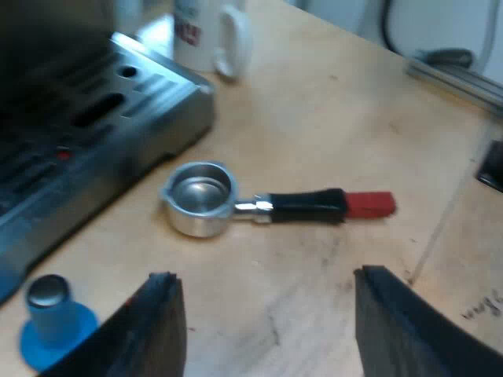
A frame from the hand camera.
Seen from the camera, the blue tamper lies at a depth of 0.29m.
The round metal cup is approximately 0.06m in width.
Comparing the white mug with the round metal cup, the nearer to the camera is the round metal cup.
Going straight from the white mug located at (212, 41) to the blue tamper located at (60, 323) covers 0.36m.
